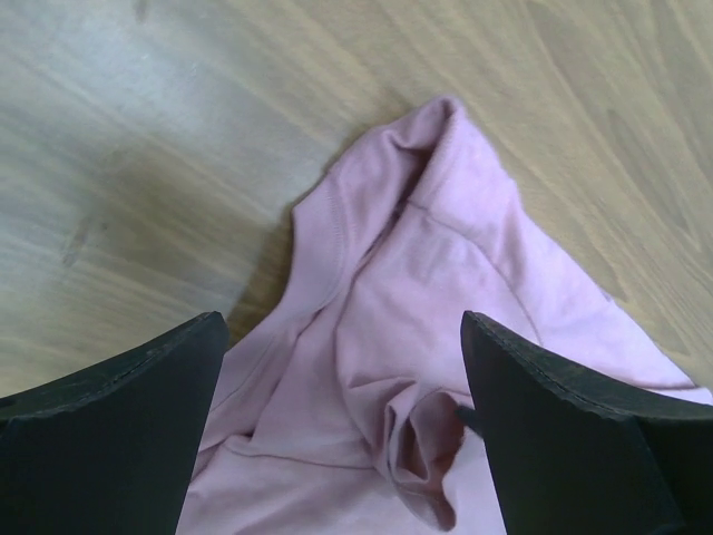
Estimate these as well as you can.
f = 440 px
**Question:** Fingertips to the cloth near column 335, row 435: how far?
**Answer:** around 4.9 inches

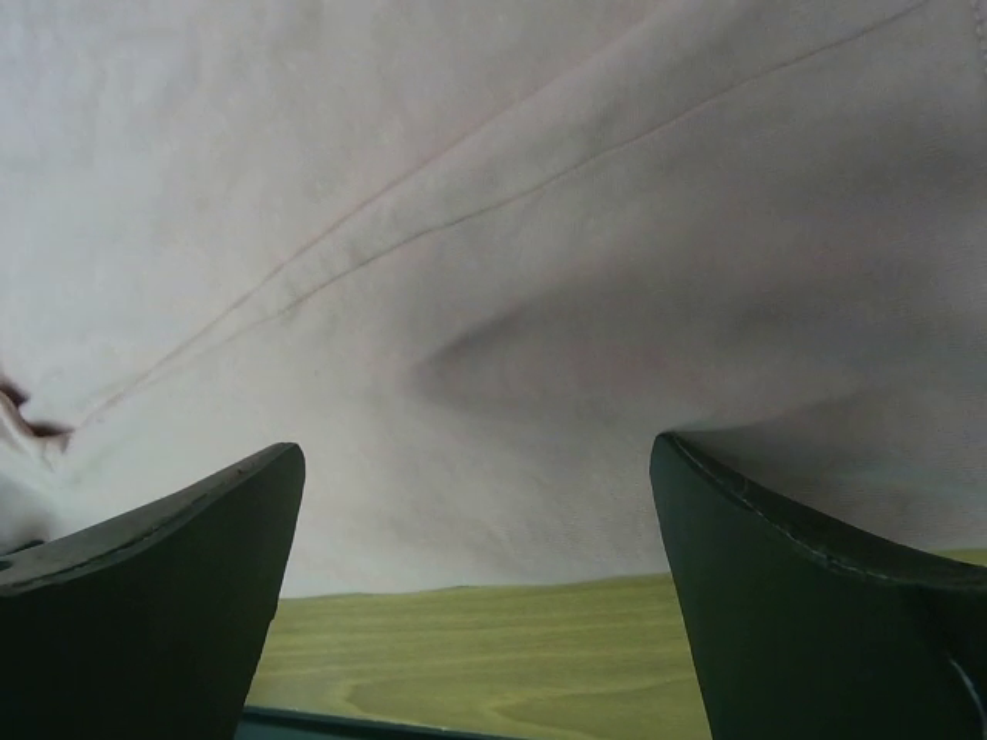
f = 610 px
**Question:** Fingertips to the cloth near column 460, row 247: how far?
**Answer:** around 2.0 inches

